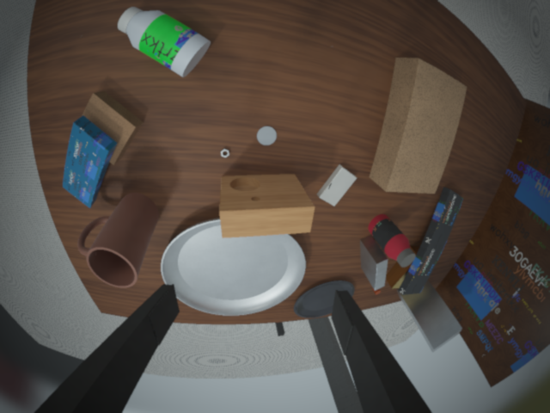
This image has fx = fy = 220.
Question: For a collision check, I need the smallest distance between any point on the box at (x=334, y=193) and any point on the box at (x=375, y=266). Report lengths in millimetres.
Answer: 115

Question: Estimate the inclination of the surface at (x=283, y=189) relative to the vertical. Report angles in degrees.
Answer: 0

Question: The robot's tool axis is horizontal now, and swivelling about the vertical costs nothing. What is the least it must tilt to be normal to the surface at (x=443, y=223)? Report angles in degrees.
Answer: 75

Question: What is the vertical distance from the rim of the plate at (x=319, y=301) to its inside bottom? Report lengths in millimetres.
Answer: 8

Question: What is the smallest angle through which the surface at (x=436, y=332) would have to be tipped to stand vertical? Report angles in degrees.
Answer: 0

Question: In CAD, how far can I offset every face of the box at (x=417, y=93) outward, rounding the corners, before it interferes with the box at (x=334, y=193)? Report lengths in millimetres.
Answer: 30

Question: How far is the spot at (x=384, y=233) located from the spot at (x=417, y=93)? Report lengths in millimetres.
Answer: 227

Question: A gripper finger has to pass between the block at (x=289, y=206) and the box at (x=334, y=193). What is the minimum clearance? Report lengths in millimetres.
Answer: 37

